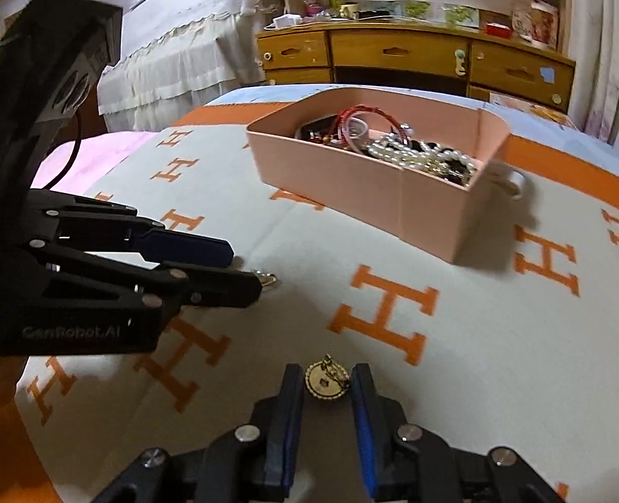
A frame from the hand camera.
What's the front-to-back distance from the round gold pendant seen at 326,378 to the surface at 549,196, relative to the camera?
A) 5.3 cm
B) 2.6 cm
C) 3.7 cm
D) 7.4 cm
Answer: D
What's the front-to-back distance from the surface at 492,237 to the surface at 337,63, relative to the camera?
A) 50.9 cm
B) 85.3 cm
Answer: B
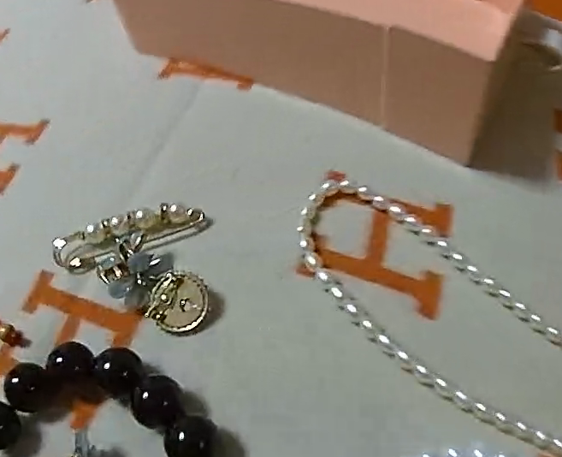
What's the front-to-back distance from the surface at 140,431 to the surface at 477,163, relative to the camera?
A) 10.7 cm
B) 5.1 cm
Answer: B
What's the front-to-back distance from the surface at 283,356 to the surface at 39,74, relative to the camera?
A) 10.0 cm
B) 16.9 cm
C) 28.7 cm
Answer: A
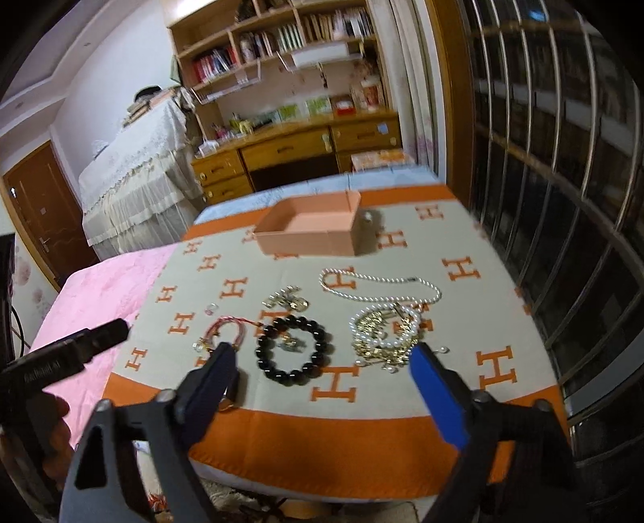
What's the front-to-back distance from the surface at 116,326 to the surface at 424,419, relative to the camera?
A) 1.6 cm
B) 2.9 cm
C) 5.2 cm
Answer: C
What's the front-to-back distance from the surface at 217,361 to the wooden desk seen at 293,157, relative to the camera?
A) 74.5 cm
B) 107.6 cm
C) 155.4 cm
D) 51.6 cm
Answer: B
